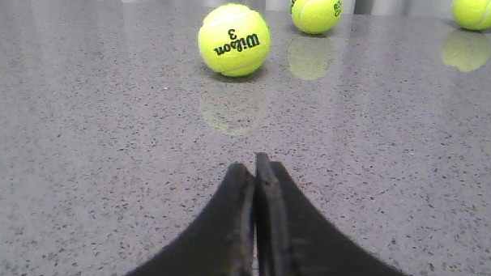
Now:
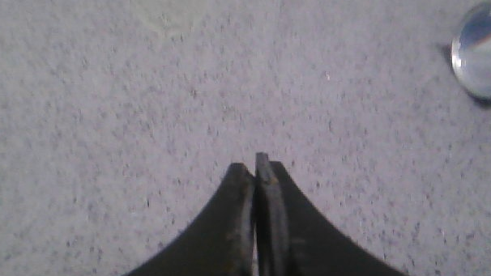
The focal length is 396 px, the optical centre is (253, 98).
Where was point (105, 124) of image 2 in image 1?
[174, 196]
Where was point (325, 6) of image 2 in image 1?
[390, 92]
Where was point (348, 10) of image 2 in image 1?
[416, 95]
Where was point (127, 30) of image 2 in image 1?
[195, 114]
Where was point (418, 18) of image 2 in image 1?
out of view
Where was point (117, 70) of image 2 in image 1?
[185, 147]
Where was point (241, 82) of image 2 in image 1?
[315, 157]
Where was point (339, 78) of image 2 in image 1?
[422, 154]
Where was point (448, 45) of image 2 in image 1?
out of view
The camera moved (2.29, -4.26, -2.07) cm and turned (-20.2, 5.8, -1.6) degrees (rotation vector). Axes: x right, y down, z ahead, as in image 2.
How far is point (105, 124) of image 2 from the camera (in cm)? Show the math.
In image 1: (174, 196)
Lens distortion: small
Corrected for the turn = (174, 196) rotated by (20.2, -5.8, 1.6) degrees = (132, 52)
Parallax in y = 52 − 124 = -72 px
Pixels from centre = 52 − 98 = -46 px
Depth = (focal length × move down − pixels from centre × move ahead) ÷ parallax = (396 × (-4.26) − (-46) × (-2.07)) ÷ (-72) = (-1686.96 − 95.22) ÷ (-72) = -1782.18 ÷ (-72) = 24.8 cm
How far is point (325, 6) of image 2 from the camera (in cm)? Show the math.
In image 1: (390, 92)
Lens distortion: small
Corrected for the turn = (390, 92) rotated by (20.2, -5.8, 1.6) degrees = (356, -49)
Parallax in y = -49 − 6 = -55 px
Pixels from centre = -49 − 98 = -147 px
Depth = (focal length × move down − pixels from centre × move ahead) ÷ parallax = (396 × (-4.26) − (-147) × (-2.07)) ÷ (-55) = (-1686.96 − 304.29) ÷ (-55) = -1991.25 ÷ (-55) = 36.2 cm
